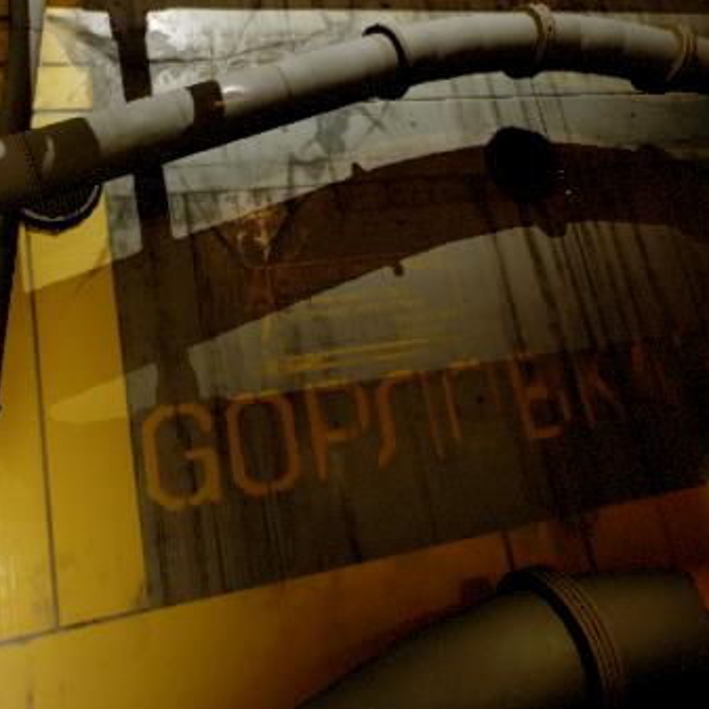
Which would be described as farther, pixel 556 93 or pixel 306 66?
pixel 556 93

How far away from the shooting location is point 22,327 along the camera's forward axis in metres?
4.95

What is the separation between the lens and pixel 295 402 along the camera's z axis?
581cm

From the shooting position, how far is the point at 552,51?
232 inches

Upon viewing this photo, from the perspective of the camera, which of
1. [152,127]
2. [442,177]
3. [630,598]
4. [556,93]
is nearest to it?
[152,127]

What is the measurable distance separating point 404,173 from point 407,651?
4.00 metres

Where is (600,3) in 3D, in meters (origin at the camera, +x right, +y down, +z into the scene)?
(2.84, -4.12, 7.92)

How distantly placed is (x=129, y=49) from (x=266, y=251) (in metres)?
2.26

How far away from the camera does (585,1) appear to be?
784 cm

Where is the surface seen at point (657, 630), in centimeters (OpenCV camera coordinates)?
(194, 176, 539)

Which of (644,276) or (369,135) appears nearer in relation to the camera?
(369,135)

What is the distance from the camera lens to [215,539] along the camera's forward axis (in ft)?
17.8

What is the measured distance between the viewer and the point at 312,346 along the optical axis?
5934 mm

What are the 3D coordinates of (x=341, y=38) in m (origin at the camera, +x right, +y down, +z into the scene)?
(-0.11, -3.19, 6.47)

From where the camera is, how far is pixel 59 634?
4886 mm

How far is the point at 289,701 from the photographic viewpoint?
5.51 metres

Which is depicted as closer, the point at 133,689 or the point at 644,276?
the point at 133,689

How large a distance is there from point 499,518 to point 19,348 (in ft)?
14.0

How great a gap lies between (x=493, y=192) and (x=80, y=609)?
17.1 feet

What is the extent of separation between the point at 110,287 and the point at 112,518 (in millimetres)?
1778

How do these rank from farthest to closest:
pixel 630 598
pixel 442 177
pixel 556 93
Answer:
pixel 556 93 > pixel 442 177 > pixel 630 598

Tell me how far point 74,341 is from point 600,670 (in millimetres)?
4185

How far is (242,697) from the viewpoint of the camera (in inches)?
212
